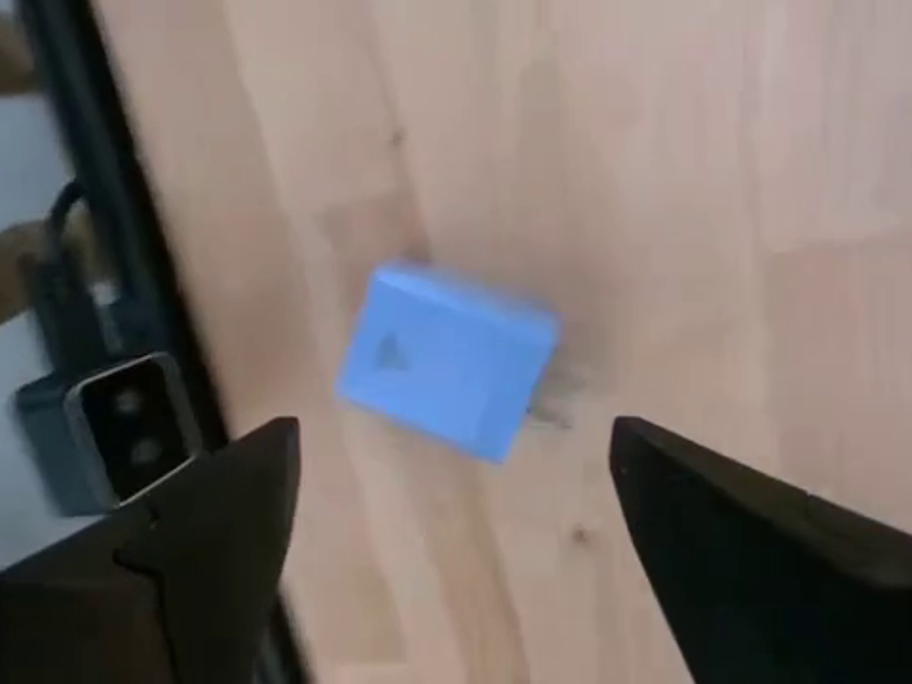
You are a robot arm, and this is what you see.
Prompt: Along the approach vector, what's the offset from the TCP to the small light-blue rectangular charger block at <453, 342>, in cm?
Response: About 6.4 centimetres

